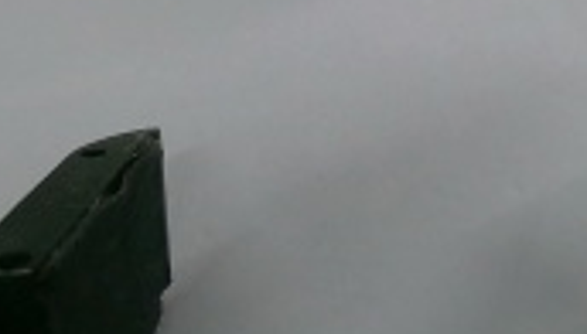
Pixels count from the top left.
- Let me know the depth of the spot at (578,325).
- Around 4.4in.
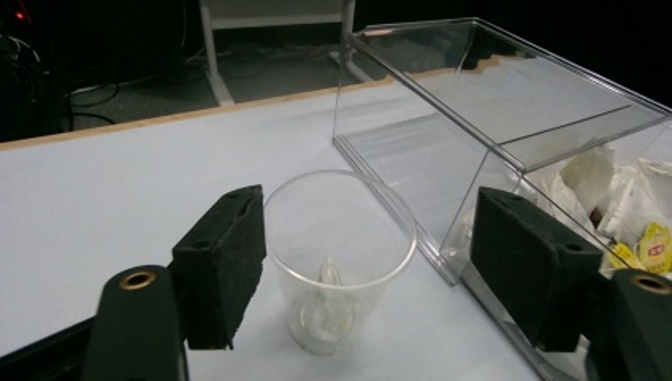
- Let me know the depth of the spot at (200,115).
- Around 14.5in.
